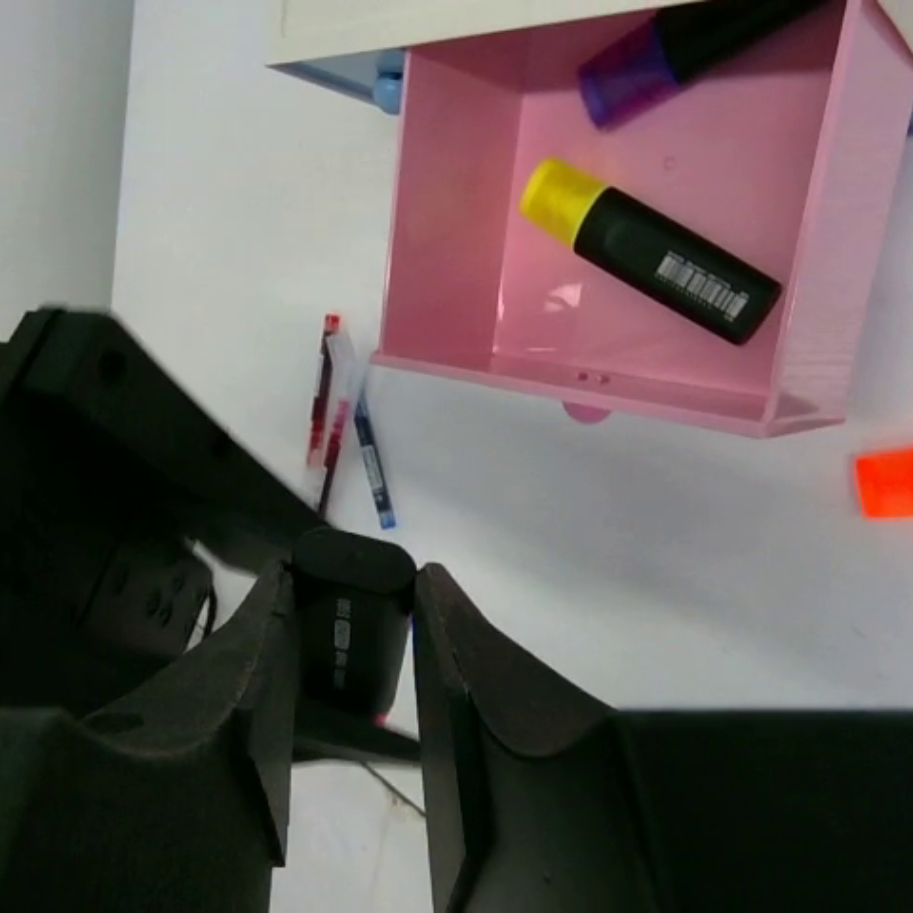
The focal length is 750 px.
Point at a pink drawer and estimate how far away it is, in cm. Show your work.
Location: (775, 156)
Edge pixels: (401, 174), (883, 227)
Size in the image = √((883 − 401)² + (227 − 174)²) = 485 px
Physical size ≈ 15.9 cm
Depth = focal length × physical size ÷ size in the image = 750 × 15.9 ÷ 485 = 24.6 cm
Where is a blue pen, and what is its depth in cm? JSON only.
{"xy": [366, 436], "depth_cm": 51.1}
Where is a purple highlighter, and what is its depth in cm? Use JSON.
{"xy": [687, 38], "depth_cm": 24.6}
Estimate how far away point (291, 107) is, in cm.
55.5
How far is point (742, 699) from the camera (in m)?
0.35
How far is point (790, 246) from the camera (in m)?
0.24
